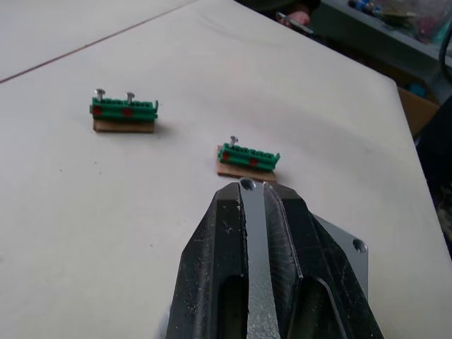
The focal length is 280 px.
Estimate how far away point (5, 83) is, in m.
0.209
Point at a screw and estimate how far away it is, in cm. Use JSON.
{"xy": [99, 91], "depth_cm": 19.7}
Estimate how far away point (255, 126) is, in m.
0.276
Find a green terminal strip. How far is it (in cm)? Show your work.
Pixel: (236, 155)
Edge pixels: (218, 152), (275, 163)
Apparent size = √((275 - 218)² + (163 - 152)²) = 58 px
Real size ≈ 4.7 cm
Distance = focal length · real size / apparent size = 280 · 4.7 / 58 = 22.7 cm
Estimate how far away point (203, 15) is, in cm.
44.4
